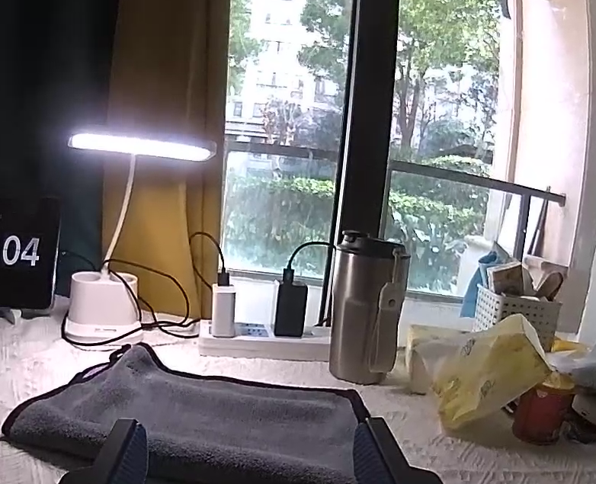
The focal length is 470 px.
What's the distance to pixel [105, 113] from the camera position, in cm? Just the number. 61.1
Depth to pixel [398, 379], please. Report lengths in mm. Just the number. 547
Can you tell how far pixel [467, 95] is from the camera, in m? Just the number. 2.673
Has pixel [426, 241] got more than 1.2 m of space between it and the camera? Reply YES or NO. YES
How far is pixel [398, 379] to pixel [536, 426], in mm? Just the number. 191
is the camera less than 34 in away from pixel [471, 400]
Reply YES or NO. YES
